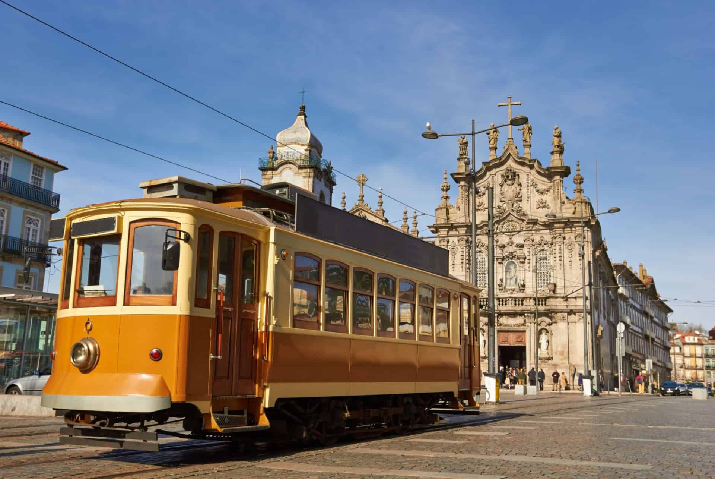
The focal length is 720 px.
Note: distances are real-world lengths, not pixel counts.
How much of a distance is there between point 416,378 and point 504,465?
4493 millimetres

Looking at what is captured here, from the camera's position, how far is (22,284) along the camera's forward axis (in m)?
35.4

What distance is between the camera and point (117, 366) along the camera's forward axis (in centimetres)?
857

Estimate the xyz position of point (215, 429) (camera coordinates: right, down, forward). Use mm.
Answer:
(-1712, 2290, 8672)

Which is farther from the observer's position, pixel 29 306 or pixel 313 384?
pixel 29 306

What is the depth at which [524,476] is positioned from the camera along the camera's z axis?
7930 millimetres

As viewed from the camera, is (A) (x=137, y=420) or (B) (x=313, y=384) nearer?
(A) (x=137, y=420)

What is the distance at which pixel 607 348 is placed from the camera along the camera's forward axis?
56688 mm

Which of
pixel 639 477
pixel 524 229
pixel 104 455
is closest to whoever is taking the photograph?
pixel 639 477

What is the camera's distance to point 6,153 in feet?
117

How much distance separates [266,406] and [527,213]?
141 feet

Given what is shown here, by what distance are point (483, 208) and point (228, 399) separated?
44094 millimetres

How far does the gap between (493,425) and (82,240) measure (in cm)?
936

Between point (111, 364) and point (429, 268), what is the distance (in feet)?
24.0

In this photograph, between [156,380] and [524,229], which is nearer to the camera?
[156,380]

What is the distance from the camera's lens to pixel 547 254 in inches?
1949

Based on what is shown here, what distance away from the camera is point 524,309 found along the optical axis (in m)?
48.5

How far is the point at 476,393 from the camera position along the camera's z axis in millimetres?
16344

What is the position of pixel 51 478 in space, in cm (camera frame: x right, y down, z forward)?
(-315, 246, 740)

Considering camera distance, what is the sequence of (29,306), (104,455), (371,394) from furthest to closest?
(29,306)
(371,394)
(104,455)

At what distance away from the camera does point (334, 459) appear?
9336mm

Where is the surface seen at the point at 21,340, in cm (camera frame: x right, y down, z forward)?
(-974, 291, 2081)

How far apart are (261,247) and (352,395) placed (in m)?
3.18
